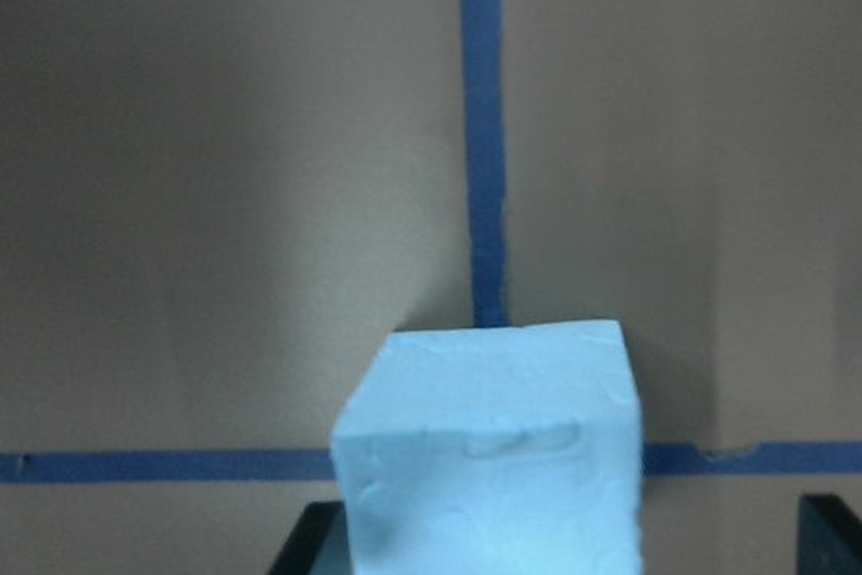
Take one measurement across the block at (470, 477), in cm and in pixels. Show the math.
Actual span ≈ 5.8 cm
Opposite edges: (339, 480), (641, 475)
Span in pixels = √((641 - 339)² + (480 - 475)²) = 302 px
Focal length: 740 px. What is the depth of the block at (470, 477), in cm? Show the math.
Depth = focal length × actual span / span in pixels = 740 × 5.8 / 302 = 14.2 cm
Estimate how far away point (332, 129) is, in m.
0.187
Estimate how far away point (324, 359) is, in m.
0.202
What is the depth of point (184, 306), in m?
0.201
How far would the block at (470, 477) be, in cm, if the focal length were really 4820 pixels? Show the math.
Depth = focal length × actual span / span in pixels = 4820 × 5.8 / 302 = 92.6 cm
